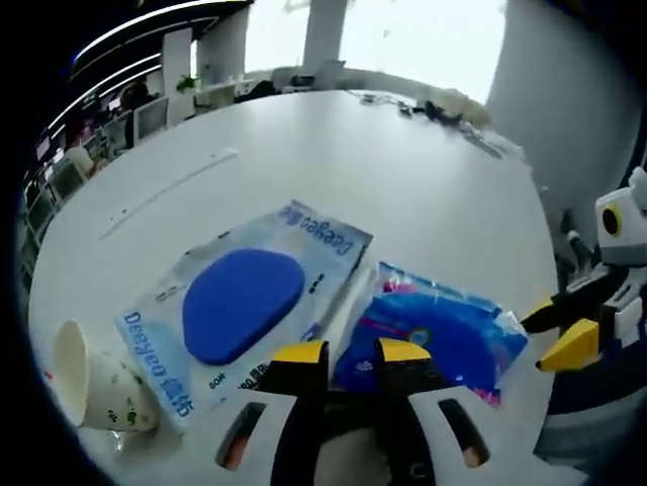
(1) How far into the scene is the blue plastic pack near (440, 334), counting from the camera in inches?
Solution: 5
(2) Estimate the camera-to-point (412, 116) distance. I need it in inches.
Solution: 28
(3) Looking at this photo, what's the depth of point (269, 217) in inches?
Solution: 8
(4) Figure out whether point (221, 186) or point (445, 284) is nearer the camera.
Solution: point (445, 284)
